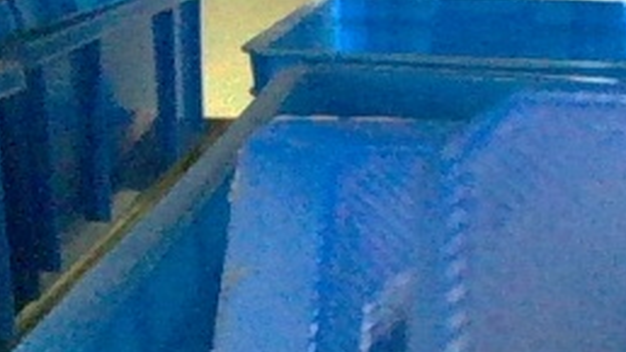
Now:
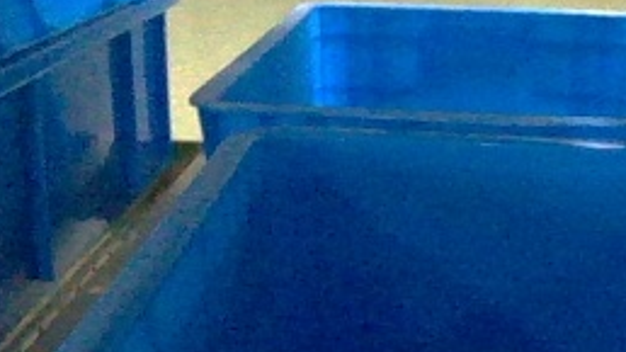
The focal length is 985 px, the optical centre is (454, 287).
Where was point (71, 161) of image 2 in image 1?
[120, 127]
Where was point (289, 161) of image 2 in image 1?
[331, 93]
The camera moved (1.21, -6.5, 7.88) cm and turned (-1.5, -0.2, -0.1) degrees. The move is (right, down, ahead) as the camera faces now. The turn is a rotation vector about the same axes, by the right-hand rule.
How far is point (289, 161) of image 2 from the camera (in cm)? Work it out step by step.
Match in image 1: (331, 93)
Lens distortion: small
Corrected for the turn = (331, 93) rotated by (1.5, 0.2, 0.1) degrees = (334, 66)
Parallax in y = 66 - 161 = -95 px
Pixels from centre = 66 - 287 = -221 px
Depth = (focal length * move down - pixels from centre * move ahead) / parallax = (985 * (-6.5) - (-221) * 7.88) / (-95) = (-6402.5 - (-1741.48)) / (-95) = -4661.02 / (-95) = 49.1 cm
